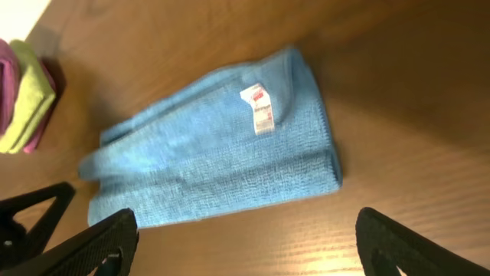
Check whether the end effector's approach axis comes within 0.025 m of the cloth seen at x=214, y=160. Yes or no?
no
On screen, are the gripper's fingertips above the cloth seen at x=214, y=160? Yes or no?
no
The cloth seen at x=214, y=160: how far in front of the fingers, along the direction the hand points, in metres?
0.121 m
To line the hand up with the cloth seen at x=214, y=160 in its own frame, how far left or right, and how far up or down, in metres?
0.026 m to the left / 0.040 m down
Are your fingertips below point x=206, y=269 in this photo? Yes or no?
no
